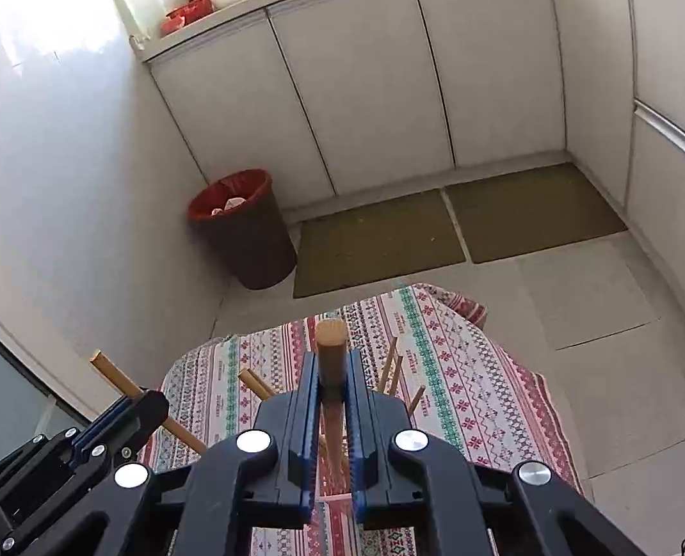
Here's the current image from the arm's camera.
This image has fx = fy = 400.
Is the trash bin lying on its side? No, the bin is standing upright.
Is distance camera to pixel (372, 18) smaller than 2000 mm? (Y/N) Y
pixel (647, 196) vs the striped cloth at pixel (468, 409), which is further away pixel (647, 196)
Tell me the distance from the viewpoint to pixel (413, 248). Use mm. 1116
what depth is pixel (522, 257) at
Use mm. 966
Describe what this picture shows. A dark two-fingered gripper holds a wooden stick upright above a cloth-covered table with other wooden sticks, in a room with pale cabinets, floor mats and a bin.
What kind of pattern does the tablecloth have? It has colorful stripes with small decorative motifs on a pale background.
